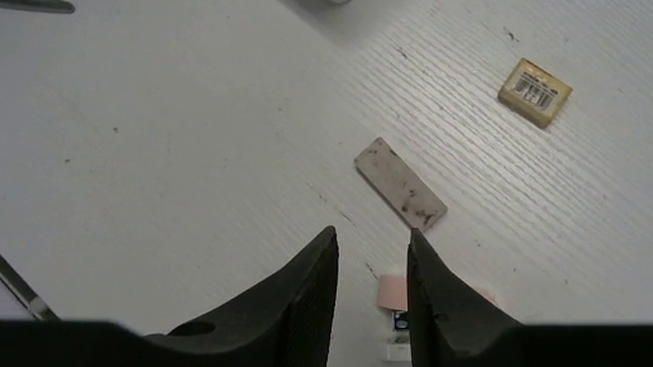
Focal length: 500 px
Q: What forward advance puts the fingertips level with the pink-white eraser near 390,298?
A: 32 mm.
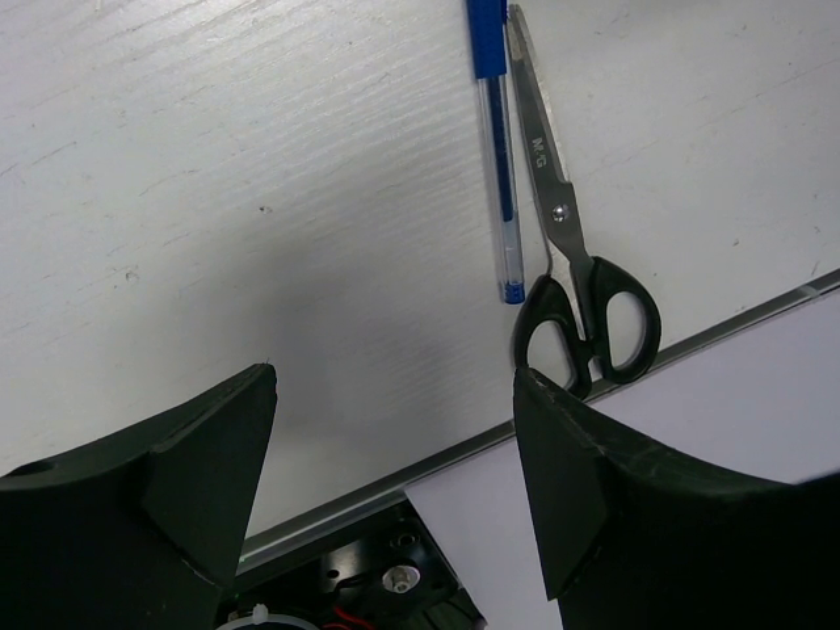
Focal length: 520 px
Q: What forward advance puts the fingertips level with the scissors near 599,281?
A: 62 mm.
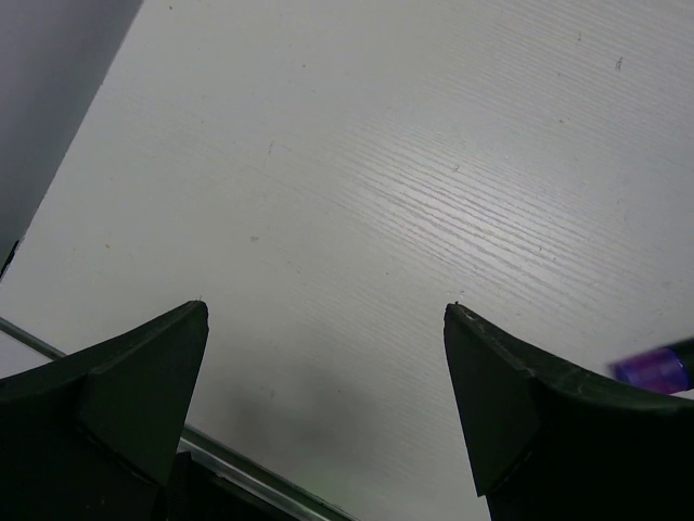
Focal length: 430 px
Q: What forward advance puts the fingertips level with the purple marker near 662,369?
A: 30 mm.
